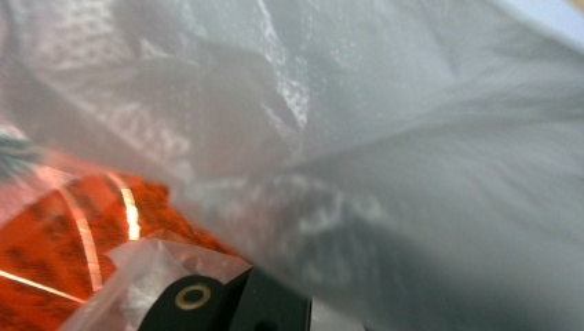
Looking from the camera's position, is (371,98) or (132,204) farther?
(371,98)

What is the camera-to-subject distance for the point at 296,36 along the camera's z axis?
0.567 ft

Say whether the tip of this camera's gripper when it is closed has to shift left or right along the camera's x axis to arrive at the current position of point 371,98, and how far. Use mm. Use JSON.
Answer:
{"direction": "right", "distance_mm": 38}

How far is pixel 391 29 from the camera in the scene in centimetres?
18.2

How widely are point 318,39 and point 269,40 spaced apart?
0.029m

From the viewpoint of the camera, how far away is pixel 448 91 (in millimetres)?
181

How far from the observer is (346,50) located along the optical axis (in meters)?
0.177

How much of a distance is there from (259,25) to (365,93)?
0.073 meters

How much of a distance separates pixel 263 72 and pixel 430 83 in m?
0.101

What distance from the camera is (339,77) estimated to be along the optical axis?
175mm

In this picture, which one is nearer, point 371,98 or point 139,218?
point 139,218

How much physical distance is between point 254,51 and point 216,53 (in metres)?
0.022

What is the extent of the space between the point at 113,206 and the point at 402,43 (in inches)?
7.15

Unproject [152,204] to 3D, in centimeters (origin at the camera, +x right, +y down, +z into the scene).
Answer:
(-6.5, 1.8, 13.9)

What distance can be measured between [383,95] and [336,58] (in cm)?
3.5

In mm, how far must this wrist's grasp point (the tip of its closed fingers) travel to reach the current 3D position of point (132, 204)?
87

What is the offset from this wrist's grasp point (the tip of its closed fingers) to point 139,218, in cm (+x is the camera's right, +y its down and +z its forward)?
(-7.7, 1.7, 2.2)

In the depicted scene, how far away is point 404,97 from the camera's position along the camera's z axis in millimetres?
180

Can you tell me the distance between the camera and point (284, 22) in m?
0.172

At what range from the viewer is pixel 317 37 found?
6.88 inches

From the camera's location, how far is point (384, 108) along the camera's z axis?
177mm

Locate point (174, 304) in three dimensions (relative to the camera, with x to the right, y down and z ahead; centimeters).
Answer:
(-2.2, 2.6, 5.6)

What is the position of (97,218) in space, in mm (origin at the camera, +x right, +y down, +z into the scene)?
(-86, 24, 132)
